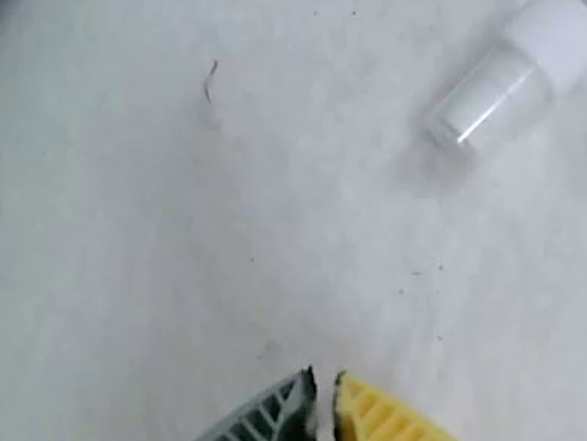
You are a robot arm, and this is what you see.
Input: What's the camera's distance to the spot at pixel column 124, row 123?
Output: 8.5 inches
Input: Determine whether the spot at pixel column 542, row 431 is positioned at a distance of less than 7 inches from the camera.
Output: Yep
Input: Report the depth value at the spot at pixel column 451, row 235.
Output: 6.6 inches
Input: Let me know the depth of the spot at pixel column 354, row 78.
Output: 7.6 inches
